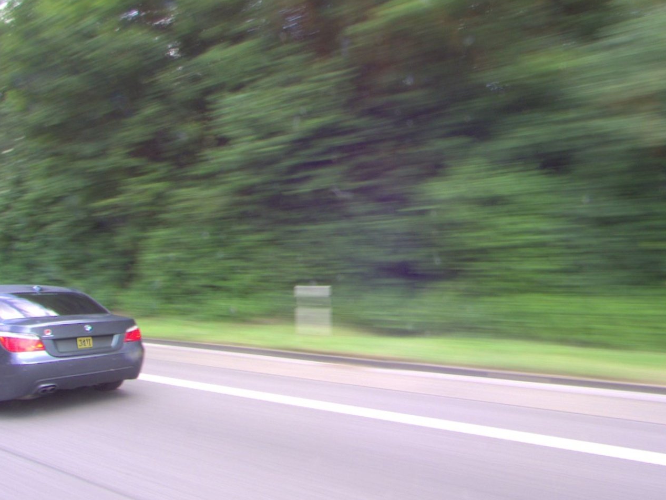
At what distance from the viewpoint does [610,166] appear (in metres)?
9.65

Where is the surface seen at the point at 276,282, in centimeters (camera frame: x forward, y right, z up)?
(1553, -164, -93)

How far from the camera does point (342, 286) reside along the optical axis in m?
13.9

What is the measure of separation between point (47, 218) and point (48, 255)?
182 centimetres

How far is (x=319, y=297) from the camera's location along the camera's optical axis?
14343mm

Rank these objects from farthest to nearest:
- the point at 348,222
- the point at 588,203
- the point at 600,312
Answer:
the point at 348,222 → the point at 588,203 → the point at 600,312

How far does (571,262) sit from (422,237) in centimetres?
478

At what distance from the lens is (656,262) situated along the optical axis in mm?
9334

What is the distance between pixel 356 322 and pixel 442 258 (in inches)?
105

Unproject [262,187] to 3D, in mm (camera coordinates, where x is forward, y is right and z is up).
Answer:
(17090, -2230, 1915)

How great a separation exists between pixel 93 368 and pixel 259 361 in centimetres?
450

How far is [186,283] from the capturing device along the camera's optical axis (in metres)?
17.2

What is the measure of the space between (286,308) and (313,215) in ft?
8.80

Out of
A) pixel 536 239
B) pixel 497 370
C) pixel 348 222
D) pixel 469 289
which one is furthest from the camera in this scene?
pixel 348 222

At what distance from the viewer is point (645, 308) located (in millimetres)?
9343

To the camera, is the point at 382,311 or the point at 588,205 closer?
the point at 588,205

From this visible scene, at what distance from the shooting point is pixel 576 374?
728 centimetres

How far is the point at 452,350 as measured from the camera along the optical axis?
30.5ft

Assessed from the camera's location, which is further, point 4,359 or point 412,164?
point 412,164

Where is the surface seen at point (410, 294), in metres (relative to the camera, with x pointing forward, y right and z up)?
(13.14, 2.02, -1.10)

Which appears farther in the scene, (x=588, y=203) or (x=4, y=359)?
(x=588, y=203)

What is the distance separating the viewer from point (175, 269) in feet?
58.2

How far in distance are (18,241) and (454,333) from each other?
70.5 ft
